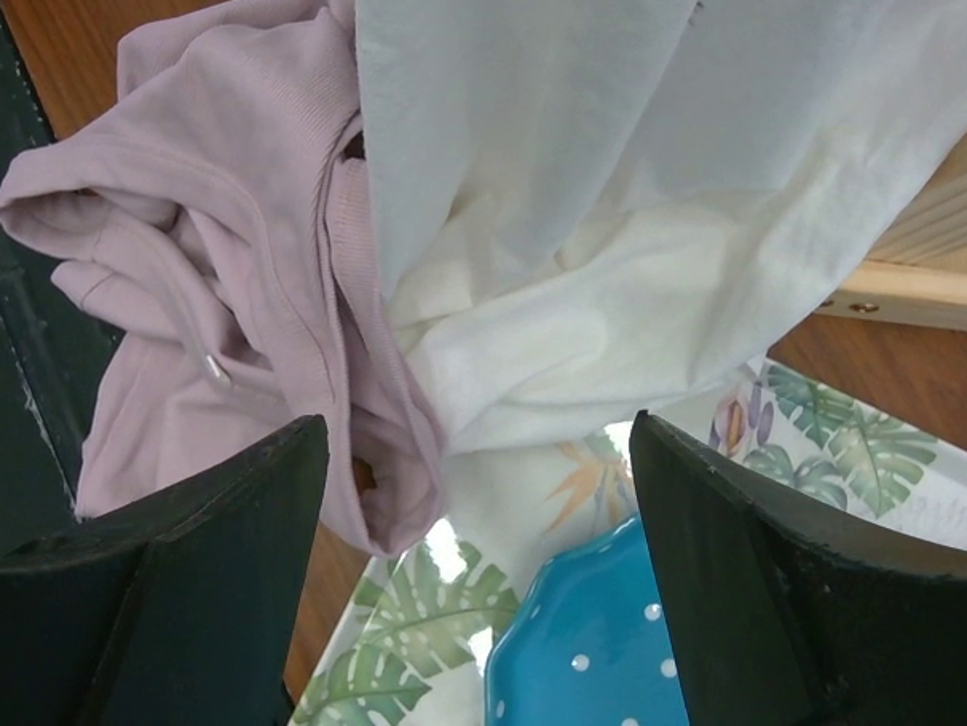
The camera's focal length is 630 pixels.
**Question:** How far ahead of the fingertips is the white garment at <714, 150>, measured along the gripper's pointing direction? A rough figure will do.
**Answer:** 10 cm

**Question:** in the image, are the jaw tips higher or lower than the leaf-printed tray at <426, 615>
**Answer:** higher

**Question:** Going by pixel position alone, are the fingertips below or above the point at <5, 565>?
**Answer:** above

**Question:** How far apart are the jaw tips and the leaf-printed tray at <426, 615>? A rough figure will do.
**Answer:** 20 cm

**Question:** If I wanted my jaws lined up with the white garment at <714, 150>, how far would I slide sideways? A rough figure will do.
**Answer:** 8 cm right

